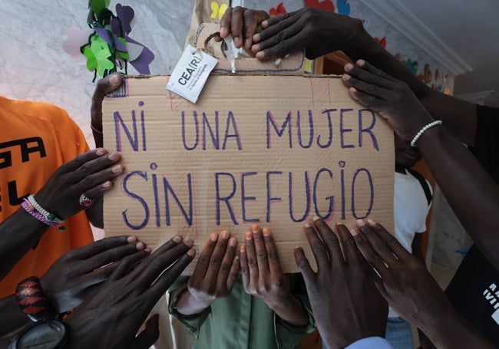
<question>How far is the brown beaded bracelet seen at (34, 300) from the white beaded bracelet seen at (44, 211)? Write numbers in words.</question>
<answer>thirteen centimetres</answer>
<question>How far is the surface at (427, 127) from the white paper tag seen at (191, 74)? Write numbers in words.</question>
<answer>thirty-five centimetres</answer>
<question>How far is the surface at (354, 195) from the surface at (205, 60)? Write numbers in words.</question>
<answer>thirty centimetres</answer>
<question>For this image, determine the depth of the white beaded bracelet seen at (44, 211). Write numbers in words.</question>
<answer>fifty centimetres</answer>
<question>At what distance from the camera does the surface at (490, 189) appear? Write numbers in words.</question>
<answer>forty-four centimetres</answer>
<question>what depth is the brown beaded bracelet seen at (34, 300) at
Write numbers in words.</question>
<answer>forty-six centimetres</answer>
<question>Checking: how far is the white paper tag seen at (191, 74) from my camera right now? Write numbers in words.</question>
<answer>forty-seven centimetres</answer>
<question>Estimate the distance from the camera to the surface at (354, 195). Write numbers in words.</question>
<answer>forty-nine centimetres</answer>
